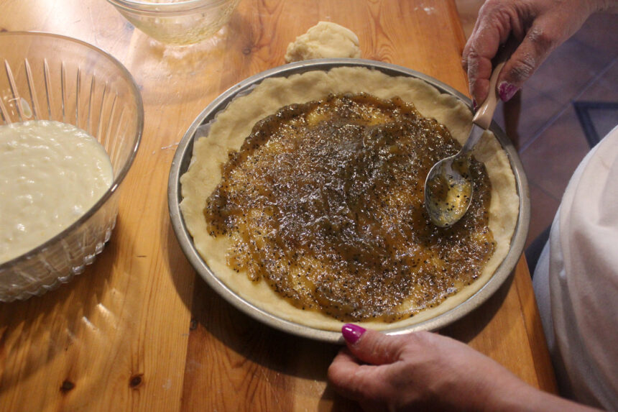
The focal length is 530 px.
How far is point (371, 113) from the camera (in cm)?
50.1
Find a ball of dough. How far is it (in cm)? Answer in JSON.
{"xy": [324, 43], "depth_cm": 54.1}
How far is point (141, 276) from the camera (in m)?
0.413
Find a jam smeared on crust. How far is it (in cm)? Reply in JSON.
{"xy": [348, 211], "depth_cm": 43.7}
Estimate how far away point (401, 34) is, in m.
0.592
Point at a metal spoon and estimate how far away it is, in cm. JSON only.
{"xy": [456, 167], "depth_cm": 45.5}
